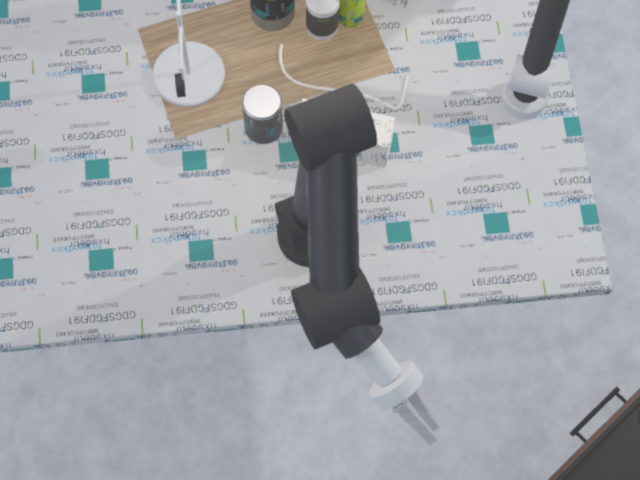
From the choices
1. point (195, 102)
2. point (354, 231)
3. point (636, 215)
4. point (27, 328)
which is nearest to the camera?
point (354, 231)

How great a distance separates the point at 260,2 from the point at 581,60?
4.087 feet

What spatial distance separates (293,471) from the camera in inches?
117.99

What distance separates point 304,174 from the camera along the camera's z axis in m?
1.975

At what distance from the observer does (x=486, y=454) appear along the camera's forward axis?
9.896 feet

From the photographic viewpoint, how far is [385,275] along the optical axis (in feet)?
7.739

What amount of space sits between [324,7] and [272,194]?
0.369 m

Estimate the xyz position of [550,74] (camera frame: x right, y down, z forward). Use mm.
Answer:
(425, -305, 2371)

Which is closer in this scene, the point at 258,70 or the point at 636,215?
the point at 258,70

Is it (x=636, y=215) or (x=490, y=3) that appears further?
(x=636, y=215)

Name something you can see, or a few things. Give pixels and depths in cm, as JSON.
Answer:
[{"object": "can", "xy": [262, 114], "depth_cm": 235.2}]

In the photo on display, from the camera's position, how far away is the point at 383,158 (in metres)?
2.402

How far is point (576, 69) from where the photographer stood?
3393 millimetres

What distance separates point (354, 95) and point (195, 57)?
77.7 centimetres

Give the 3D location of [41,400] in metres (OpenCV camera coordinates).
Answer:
(-0.661, 0.381, 3.052)

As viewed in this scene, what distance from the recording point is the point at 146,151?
8.023ft

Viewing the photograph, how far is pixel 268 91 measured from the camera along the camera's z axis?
7.773 feet

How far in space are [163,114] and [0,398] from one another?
0.962 meters
